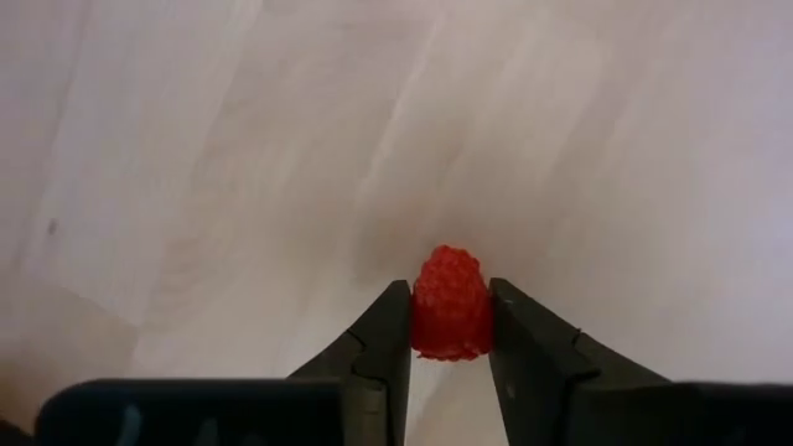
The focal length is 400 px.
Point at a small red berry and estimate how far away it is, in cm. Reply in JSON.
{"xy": [451, 304], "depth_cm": 9.2}
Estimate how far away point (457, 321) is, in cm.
9.0
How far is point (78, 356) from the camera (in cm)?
13.4
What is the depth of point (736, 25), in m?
0.094
